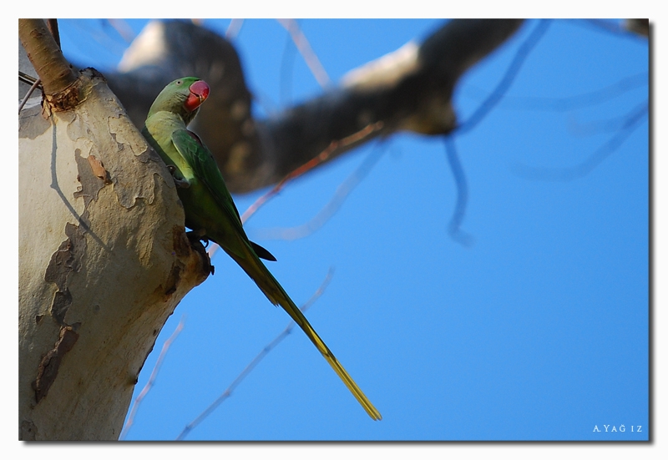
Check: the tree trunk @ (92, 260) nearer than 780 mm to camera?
No

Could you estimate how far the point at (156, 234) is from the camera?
120.9 cm

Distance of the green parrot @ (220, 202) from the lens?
139.6 cm

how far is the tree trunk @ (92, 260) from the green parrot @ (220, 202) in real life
26.1 cm

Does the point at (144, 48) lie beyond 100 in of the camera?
No

